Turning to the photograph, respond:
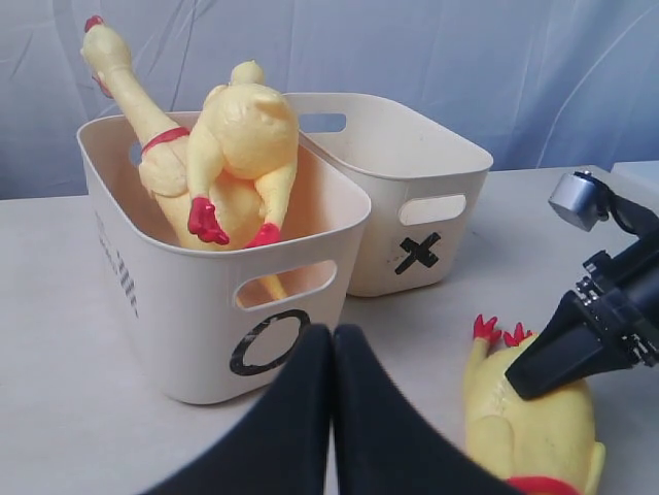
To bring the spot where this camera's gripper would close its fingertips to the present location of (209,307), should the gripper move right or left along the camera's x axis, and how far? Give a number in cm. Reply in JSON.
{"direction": "left", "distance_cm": 7.7}

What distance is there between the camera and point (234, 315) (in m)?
0.329

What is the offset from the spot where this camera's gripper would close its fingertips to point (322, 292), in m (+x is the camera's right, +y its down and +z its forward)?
(-0.006, 0.018, 0.247)

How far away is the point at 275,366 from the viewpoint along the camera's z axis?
0.386 m

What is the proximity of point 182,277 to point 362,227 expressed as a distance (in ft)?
0.430

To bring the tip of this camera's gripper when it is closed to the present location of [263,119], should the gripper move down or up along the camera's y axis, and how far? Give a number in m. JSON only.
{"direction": "up", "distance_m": 0.112}

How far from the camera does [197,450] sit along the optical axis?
13.69 inches

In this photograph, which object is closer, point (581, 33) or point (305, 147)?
point (305, 147)

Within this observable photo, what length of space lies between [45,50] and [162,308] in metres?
0.506

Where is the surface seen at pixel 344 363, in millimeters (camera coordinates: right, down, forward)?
(3, 26, 96)

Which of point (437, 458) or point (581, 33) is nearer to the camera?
point (437, 458)

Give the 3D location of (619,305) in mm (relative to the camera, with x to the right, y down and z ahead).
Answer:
(177, 50, 311)

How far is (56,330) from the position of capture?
424mm

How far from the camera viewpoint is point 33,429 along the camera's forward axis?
0.344m

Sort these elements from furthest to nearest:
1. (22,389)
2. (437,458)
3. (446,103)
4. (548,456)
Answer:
1. (446,103)
2. (22,389)
3. (548,456)
4. (437,458)

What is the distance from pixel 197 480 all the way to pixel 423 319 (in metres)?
0.465

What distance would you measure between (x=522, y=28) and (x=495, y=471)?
797 millimetres

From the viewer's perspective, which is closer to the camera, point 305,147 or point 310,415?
point 310,415

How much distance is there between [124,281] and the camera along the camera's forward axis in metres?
0.380

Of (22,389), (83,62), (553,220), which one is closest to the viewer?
(22,389)

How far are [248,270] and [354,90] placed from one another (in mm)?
593

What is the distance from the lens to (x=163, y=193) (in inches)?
16.41

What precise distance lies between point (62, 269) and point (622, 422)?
0.521 meters

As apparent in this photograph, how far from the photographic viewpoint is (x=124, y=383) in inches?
15.26

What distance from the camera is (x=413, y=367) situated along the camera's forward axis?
44.6 cm

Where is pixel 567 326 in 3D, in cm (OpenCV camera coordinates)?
(15.7, 6.7, 33.7)

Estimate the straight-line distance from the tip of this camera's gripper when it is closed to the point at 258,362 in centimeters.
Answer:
26.7
